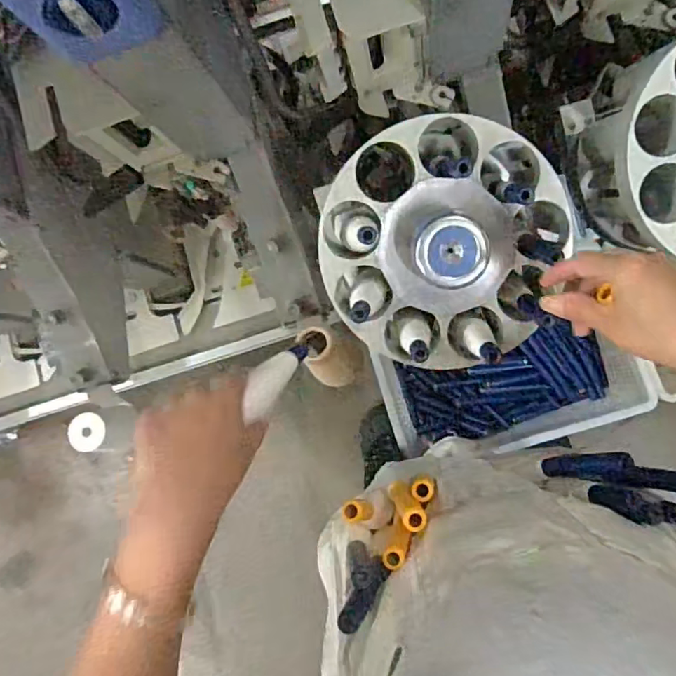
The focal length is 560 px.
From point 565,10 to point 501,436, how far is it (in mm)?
886

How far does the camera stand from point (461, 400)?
127.0 cm

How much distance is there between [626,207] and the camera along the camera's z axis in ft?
1.794

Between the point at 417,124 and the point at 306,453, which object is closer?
the point at 417,124

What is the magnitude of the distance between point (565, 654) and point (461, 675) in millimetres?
53

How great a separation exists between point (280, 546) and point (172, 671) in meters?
1.112

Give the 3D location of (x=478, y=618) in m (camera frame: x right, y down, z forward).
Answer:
(0.086, 0.166, 0.339)

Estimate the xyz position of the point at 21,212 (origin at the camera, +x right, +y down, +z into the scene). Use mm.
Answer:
(-399, -164, 747)

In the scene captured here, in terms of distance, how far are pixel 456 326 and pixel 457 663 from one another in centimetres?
33.4

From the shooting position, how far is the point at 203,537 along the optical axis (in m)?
0.367

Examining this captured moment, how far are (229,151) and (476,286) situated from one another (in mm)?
366

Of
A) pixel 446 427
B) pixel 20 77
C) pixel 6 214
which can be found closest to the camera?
pixel 20 77

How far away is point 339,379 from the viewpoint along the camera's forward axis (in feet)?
4.521

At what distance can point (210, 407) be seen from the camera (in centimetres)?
40.7

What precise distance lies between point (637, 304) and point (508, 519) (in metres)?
0.195

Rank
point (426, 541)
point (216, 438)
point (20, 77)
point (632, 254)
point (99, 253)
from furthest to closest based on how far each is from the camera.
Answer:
point (99, 253) → point (20, 77) → point (426, 541) → point (216, 438) → point (632, 254)

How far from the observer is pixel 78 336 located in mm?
814

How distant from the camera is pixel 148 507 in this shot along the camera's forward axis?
1.183ft

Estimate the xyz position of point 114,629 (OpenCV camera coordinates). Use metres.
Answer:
(-0.126, 0.167, 0.348)

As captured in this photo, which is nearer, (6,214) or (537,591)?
(537,591)

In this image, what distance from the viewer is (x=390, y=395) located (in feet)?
3.644

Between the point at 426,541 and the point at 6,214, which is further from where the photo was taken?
the point at 6,214

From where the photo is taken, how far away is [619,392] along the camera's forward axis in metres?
1.153
